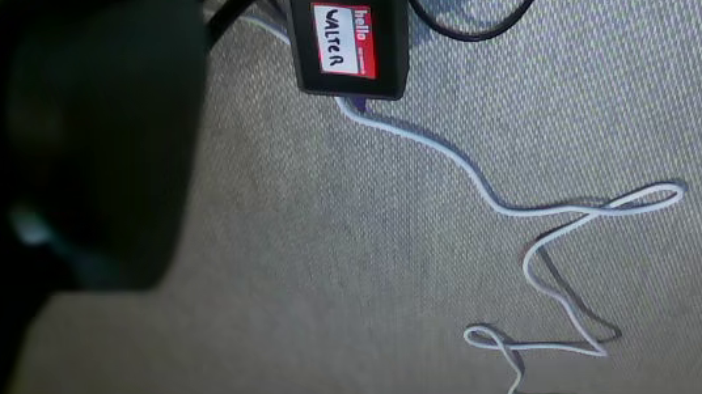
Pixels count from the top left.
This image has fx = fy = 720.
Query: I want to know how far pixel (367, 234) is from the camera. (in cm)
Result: 78.7 cm
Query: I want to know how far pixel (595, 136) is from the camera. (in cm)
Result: 64.6 cm
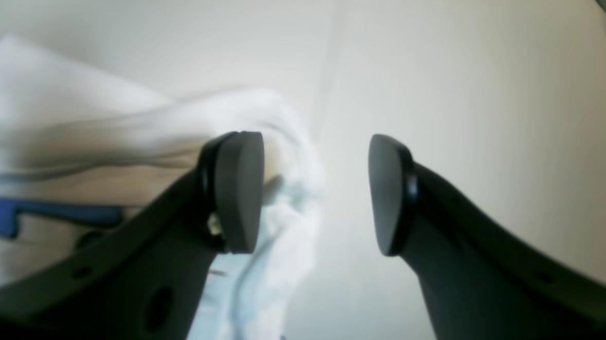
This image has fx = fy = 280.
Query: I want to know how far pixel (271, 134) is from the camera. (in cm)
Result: 23.5 cm
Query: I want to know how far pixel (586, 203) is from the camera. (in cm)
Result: 43.0 cm
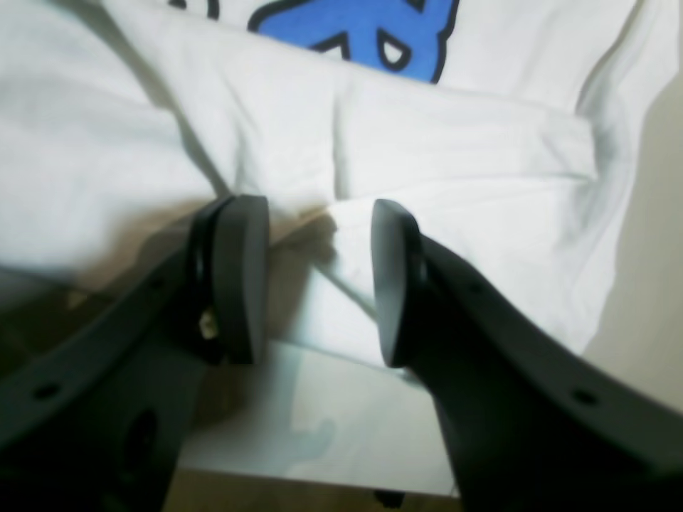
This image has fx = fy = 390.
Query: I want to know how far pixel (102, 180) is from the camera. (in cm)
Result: 10.4 cm
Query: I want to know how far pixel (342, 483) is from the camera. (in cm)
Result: 16.6 cm
